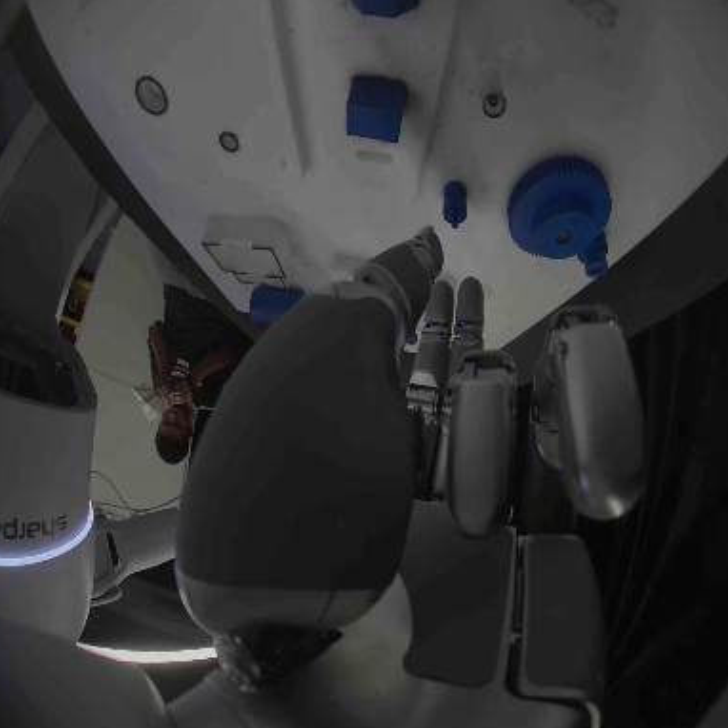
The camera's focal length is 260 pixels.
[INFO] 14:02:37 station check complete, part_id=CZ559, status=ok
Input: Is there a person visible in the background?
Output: Yes, there is.
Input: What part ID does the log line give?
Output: The part ID in the log line is CZ559.
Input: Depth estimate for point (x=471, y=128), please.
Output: About 9.6 cm
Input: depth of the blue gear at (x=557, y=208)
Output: About 10.0 cm
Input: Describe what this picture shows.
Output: A grey robotic hand reaches toward a pale work surface holding several blue parts, with a person visible upside down in the background.
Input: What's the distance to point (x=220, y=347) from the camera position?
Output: About 117.0 cm
